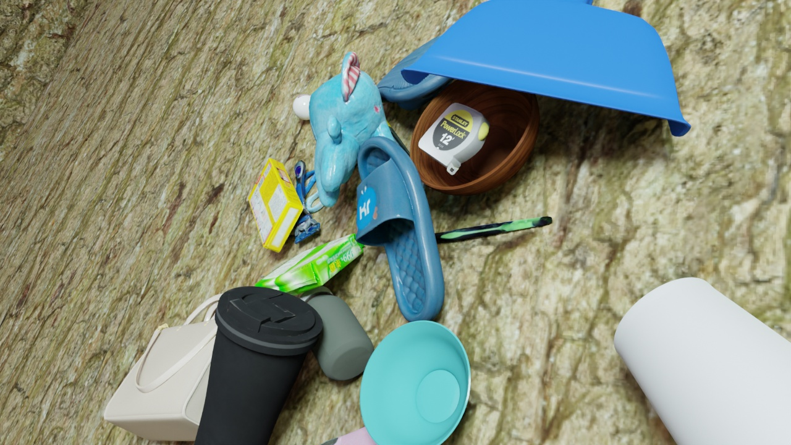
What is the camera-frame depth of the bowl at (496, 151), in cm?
60.6
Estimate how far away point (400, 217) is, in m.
0.568
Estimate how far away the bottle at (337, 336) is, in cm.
62.9
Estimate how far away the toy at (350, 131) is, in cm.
70.4
